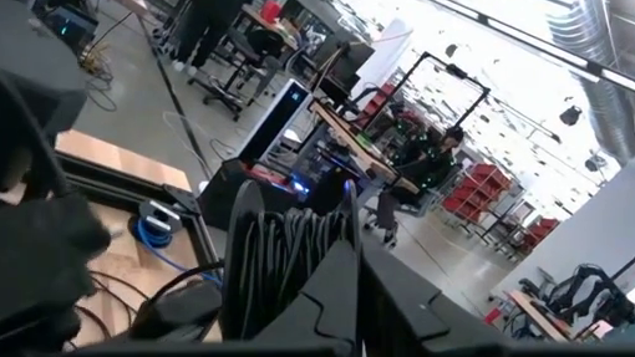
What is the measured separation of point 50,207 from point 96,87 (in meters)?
3.11

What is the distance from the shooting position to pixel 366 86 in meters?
4.27

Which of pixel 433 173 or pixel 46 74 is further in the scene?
pixel 433 173

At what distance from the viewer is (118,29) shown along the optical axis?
4.22m

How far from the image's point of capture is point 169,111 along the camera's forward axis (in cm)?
333.2

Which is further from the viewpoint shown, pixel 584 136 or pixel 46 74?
pixel 584 136

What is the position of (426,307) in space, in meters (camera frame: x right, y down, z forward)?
(0.018, 0.021, 0.066)

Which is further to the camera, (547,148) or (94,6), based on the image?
(547,148)

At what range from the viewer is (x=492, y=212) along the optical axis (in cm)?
519.8

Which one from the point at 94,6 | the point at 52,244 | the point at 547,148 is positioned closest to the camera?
the point at 52,244

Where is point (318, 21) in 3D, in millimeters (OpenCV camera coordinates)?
(7, -1861, 4818)

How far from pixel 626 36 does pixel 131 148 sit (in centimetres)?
425.9

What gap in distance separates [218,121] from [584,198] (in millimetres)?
4244

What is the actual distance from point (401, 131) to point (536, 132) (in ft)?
7.20

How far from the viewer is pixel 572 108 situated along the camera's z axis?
4.71m

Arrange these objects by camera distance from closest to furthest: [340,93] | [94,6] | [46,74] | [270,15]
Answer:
1. [46,74]
2. [94,6]
3. [340,93]
4. [270,15]

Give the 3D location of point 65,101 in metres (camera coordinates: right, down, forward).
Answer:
(-0.100, -0.030, 0.158)

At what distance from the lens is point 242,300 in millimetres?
109

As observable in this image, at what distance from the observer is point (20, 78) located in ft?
0.47

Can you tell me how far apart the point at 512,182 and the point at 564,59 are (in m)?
1.85

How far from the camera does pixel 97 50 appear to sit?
3309mm

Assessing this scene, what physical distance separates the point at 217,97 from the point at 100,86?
1.59 meters

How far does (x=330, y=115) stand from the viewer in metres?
3.59
